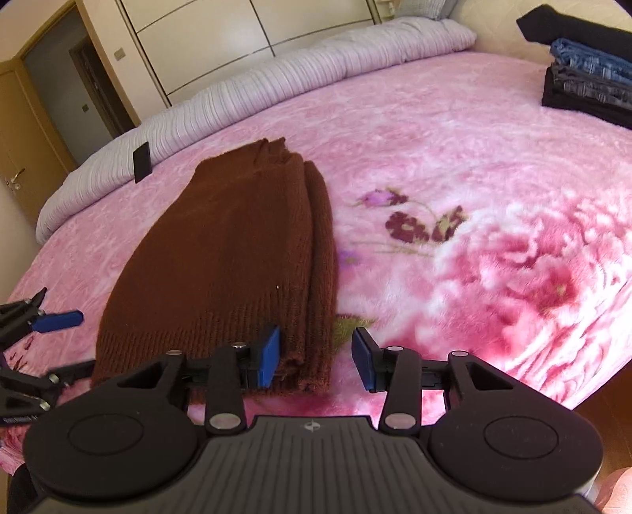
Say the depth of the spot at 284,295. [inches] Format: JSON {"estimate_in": 7.0}
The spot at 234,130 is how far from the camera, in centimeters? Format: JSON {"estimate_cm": 76.7}
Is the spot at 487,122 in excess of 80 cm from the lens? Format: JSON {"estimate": false}
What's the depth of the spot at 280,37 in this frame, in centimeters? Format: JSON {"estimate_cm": 163.9}
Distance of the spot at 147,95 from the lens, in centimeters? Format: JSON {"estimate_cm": 160.1}
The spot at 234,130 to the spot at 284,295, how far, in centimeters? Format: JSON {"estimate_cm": 76.0}
